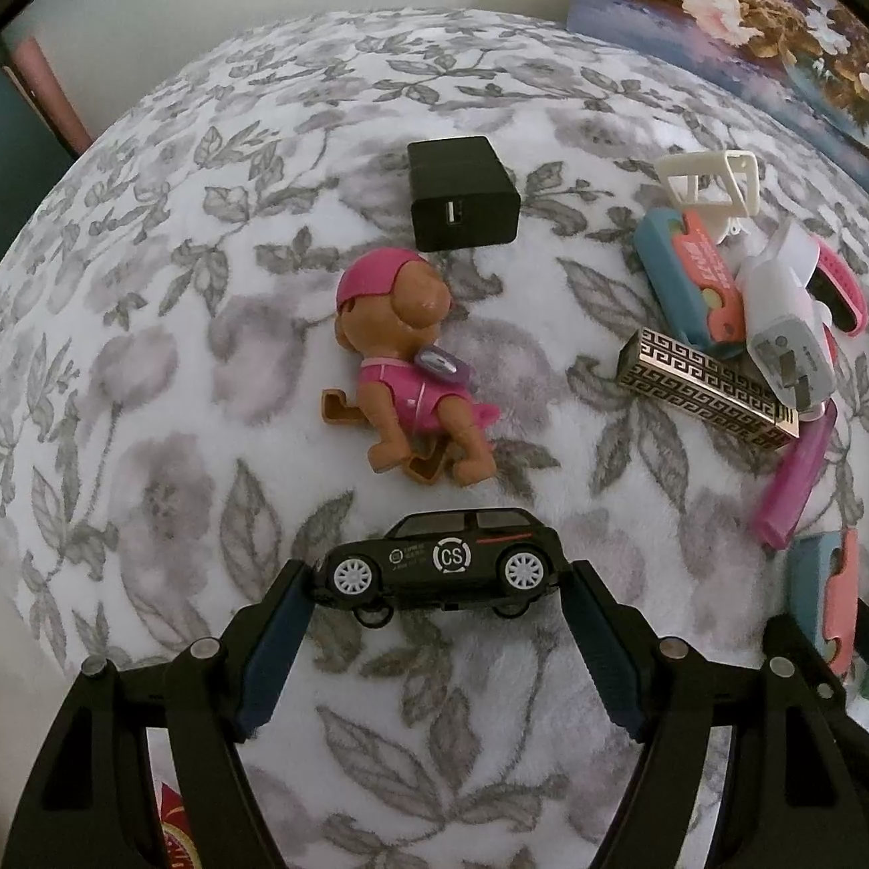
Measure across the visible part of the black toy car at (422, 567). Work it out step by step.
True span: about 6.5 cm
Endpoints: (315, 575), (565, 558)
Apparent span = sqrt((565 - 315)^2 + (575 - 558)^2) = 251 px
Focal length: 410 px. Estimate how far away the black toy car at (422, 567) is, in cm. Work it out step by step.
Depth = focal length * true span / apparent span = 410 * 6.5 / 251 = 10.6 cm
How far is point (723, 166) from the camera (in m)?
0.110
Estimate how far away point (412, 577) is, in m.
0.099
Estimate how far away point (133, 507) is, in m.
0.141
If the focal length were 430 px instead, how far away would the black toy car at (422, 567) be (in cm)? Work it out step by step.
Depth = focal length * true span / apparent span = 430 * 6.5 / 251 = 11.1 cm
